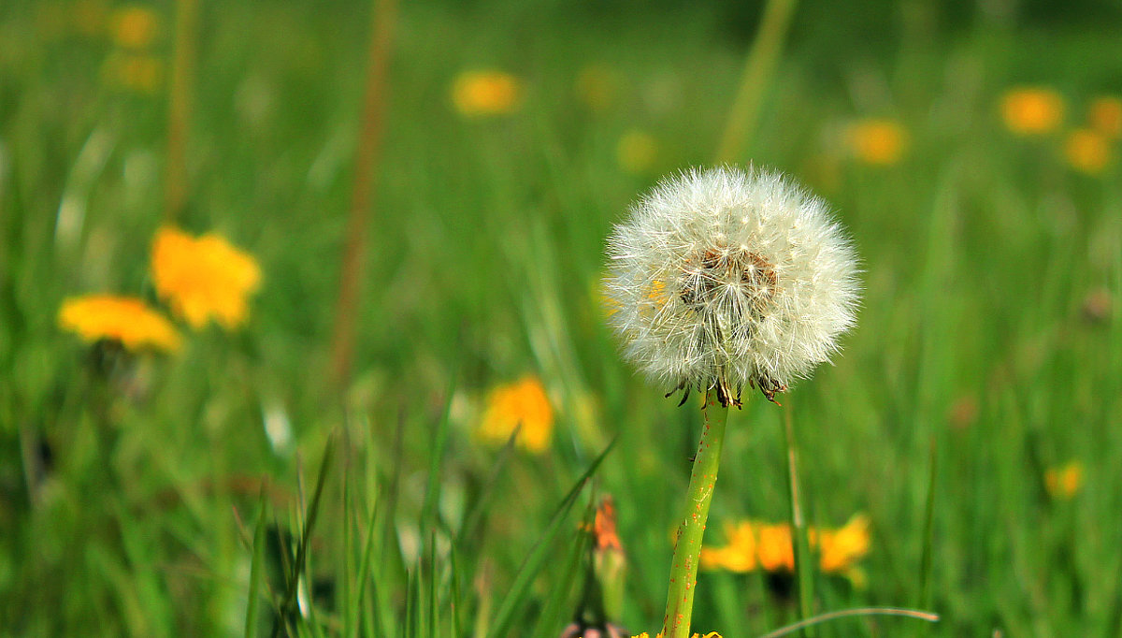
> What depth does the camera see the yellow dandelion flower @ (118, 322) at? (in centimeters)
Around 41.7 cm.
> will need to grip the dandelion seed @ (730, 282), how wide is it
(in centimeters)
Around 4.5 cm.
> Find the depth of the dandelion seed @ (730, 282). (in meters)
Around 0.232 m.
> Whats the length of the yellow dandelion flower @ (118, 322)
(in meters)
Around 0.039 m.
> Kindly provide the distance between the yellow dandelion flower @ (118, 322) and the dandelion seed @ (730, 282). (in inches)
Around 9.8 in.
